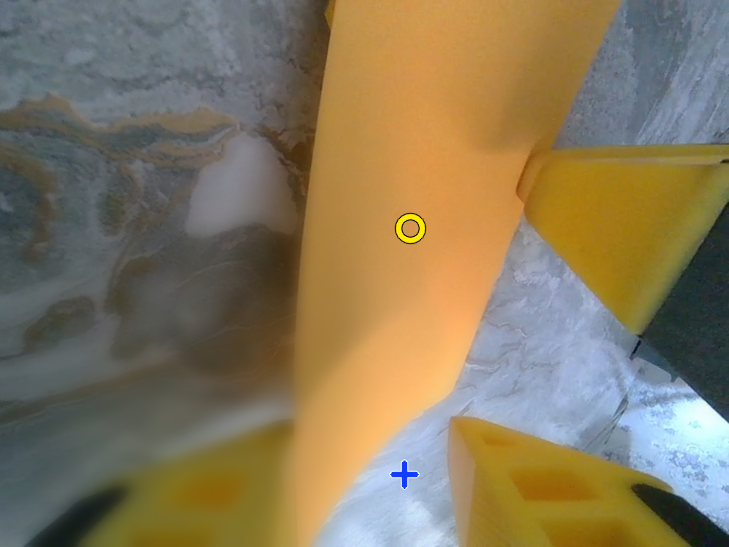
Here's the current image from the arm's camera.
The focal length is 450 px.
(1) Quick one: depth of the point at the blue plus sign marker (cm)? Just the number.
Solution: 18.0
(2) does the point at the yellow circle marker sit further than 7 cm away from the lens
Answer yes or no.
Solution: Yes
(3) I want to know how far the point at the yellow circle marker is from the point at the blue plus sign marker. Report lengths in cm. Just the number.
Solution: 11.7
